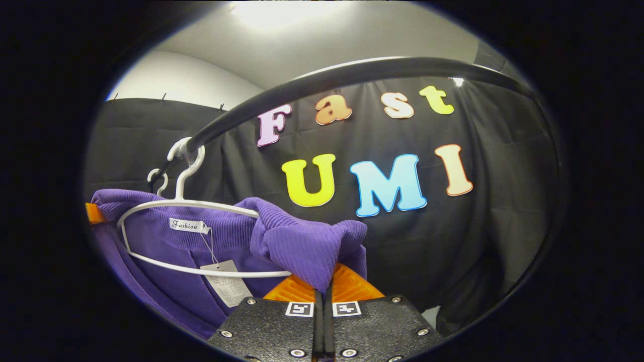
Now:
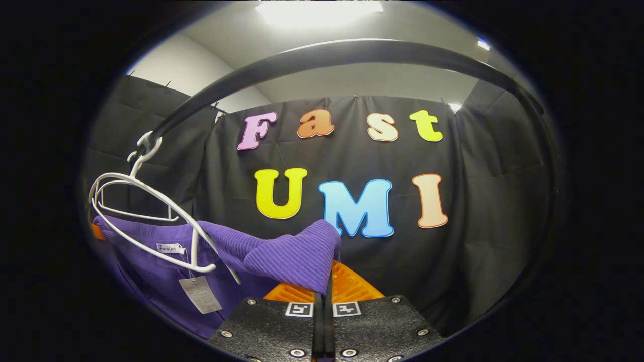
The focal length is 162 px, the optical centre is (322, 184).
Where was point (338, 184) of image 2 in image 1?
[368, 164]
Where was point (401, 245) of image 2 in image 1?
[435, 214]
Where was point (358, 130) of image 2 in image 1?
[376, 111]
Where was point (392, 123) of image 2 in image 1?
[405, 101]
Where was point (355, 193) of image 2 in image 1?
[386, 170]
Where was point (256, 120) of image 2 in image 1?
[271, 115]
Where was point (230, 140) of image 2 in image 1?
[247, 138]
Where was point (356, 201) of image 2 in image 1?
[388, 177]
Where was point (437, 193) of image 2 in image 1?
[459, 162]
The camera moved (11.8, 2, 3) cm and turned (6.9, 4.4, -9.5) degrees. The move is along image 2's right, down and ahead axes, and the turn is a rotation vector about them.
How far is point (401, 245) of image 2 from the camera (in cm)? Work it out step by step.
In image 1: (435, 214)
Lens distortion: too large to triangulate
Depth ≈ 70.5 cm
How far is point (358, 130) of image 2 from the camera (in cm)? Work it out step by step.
In image 1: (376, 111)
Lens distortion: too large to triangulate
Depth ≈ 96.3 cm
